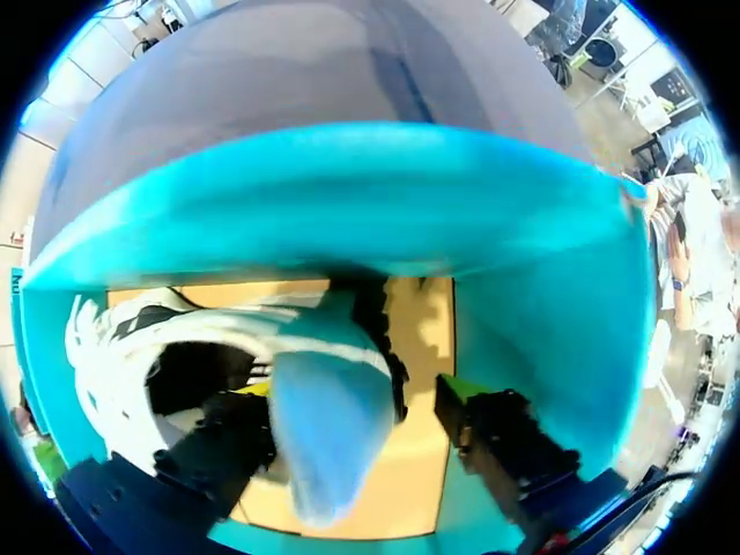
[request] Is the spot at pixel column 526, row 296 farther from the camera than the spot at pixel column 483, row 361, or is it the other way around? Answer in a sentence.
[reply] Between the spot at pixel column 526, row 296 and the spot at pixel column 483, row 361, the one lying at greater depth is the spot at pixel column 483, row 361.
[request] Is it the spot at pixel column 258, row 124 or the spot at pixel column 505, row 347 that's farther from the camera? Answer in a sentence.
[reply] Of the pair the spot at pixel column 258, row 124 and the spot at pixel column 505, row 347, the one farther out is the spot at pixel column 258, row 124.
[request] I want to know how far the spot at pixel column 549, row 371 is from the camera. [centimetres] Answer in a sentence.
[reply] From the lens, the spot at pixel column 549, row 371 is about 6.3 centimeters away.
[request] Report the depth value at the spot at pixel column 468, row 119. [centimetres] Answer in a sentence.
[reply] From where the picture was taken, the spot at pixel column 468, row 119 is about 17.4 centimeters away.
